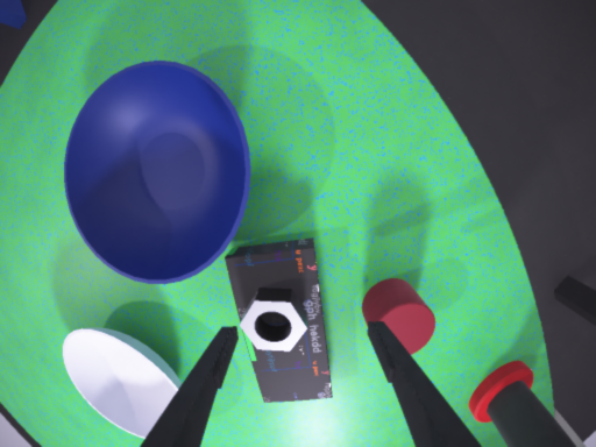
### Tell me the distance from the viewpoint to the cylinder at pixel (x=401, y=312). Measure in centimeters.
approx. 17.1 cm

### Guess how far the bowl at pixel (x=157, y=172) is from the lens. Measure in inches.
approx. 7.7 in

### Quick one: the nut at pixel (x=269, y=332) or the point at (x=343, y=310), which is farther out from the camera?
the point at (x=343, y=310)

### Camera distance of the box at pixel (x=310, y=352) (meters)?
approx. 0.201 m

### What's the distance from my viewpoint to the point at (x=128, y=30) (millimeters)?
approx. 172 mm

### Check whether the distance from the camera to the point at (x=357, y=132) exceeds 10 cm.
yes

